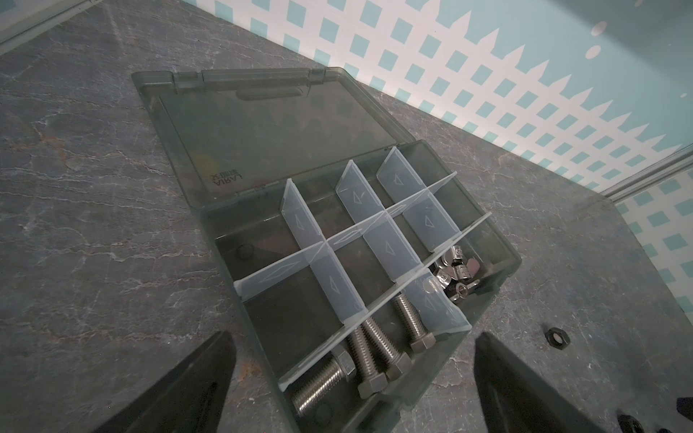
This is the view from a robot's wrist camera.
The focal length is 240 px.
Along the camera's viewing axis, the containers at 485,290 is 268 mm out.
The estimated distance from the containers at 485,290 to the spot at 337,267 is 180 mm.
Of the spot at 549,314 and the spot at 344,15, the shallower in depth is the spot at 549,314.
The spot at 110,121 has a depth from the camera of 243 mm.
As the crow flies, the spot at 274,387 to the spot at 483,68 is 570 mm.
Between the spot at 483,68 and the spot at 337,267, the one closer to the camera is the spot at 337,267.
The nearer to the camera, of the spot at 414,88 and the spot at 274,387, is the spot at 274,387.
